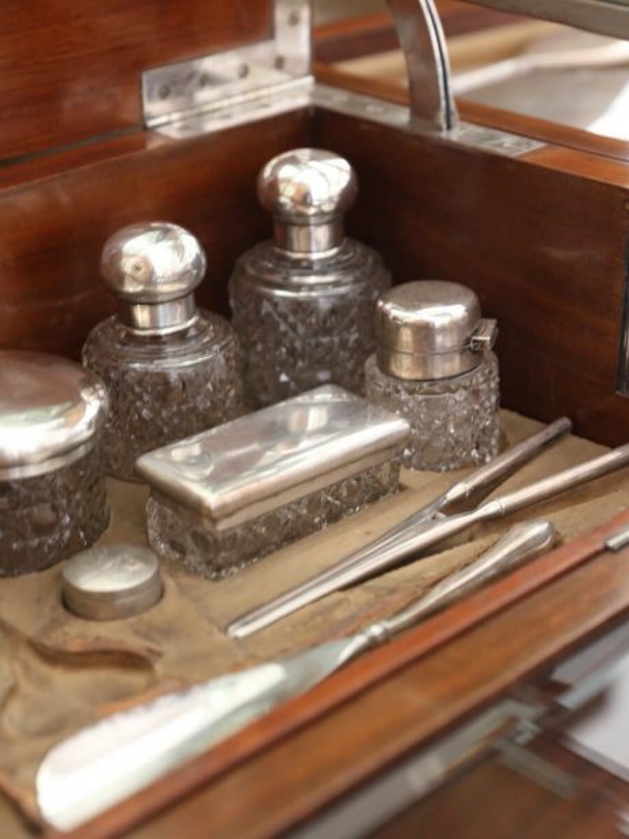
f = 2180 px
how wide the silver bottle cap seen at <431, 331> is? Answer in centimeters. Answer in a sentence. The estimated width of the silver bottle cap seen at <431, 331> is 4.8 centimetres.
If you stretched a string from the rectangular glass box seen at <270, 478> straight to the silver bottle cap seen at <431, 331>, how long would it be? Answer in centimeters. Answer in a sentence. The segment joining the rectangular glass box seen at <270, 478> and the silver bottle cap seen at <431, 331> has a length of 10.1 centimetres.
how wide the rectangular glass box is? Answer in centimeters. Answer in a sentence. The real width of the rectangular glass box is roughly 5.1 centimetres.
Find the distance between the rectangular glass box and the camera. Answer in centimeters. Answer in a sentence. The range from the camera to the rectangular glass box is 82.3 centimetres.
